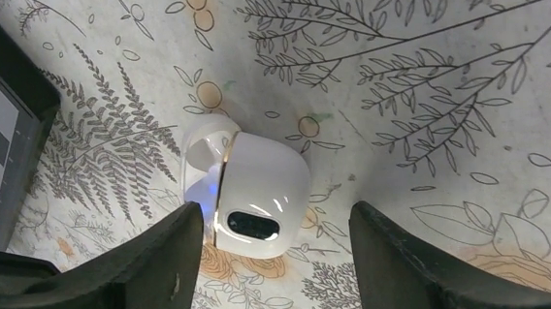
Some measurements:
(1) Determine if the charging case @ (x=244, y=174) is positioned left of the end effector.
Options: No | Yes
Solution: Yes
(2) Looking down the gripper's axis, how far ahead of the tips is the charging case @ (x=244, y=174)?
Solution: 0.6 cm.
